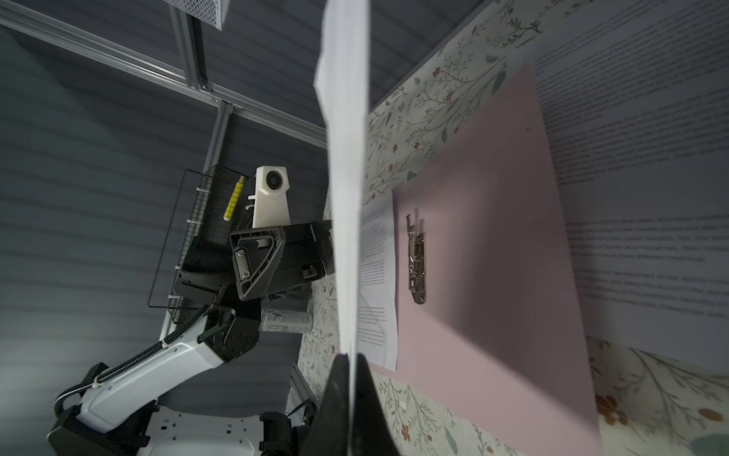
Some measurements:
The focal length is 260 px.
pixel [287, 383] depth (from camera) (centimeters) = 83.5
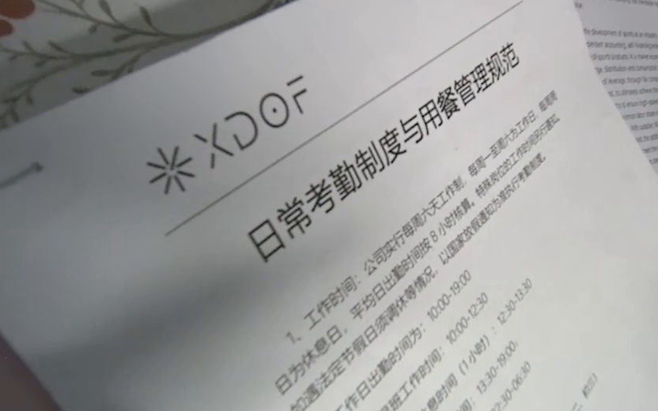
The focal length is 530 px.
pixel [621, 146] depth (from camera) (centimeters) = 21.0
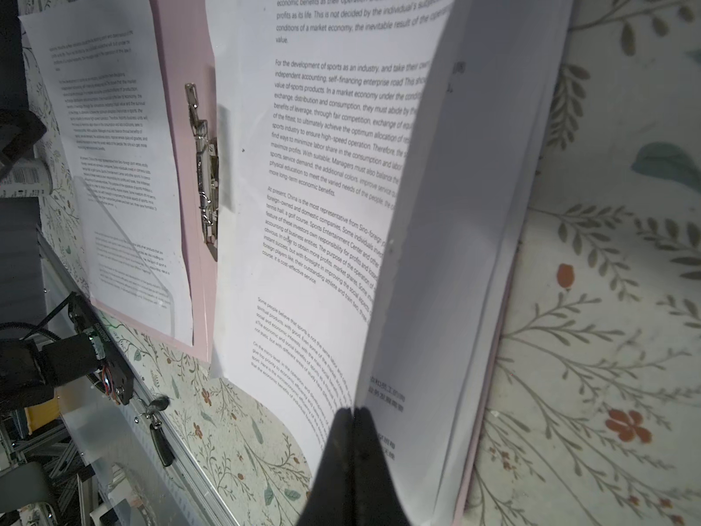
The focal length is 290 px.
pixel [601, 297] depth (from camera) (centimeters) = 11.9
